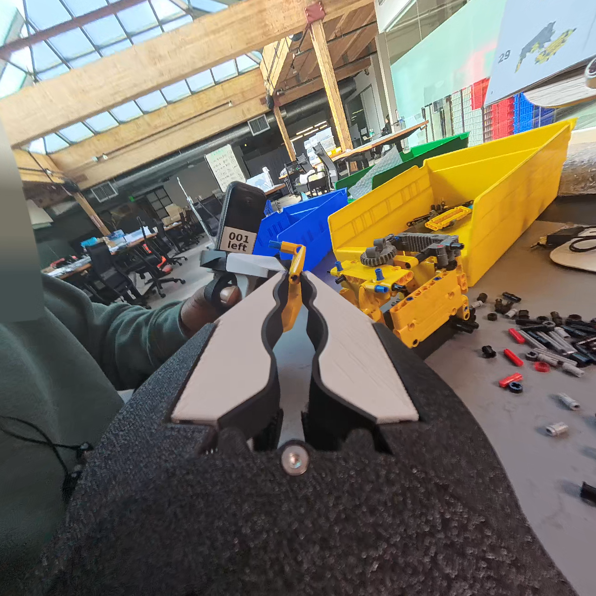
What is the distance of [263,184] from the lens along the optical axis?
111.76 inches

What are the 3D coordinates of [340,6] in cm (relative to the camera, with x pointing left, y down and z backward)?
(-70.6, -486.6, -416.7)

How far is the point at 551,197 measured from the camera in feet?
1.20

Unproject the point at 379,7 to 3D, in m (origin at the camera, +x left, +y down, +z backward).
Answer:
(-1.410, -5.001, -4.311)

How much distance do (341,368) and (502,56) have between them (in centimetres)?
39.7

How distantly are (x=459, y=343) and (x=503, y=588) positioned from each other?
0.22 m

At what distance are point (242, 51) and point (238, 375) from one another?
573.0 centimetres

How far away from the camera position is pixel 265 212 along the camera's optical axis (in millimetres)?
4624

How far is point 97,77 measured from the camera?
370.4 cm

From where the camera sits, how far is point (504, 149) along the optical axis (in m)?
0.40

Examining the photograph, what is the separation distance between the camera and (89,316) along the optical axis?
1.101ft

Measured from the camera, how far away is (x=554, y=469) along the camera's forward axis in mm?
136

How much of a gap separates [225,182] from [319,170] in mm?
947

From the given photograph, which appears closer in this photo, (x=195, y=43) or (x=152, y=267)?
(x=152, y=267)

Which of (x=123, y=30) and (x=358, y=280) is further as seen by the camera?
(x=123, y=30)

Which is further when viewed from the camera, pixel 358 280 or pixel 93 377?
pixel 93 377

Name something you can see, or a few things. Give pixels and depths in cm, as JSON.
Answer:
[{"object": "yellow parts bin", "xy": [483, 200], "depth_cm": 23.2}, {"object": "blue bin", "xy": [300, 223], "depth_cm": 46.3}, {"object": "grey table", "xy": [516, 435], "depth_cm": 15.4}]

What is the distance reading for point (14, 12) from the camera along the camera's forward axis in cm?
356.5
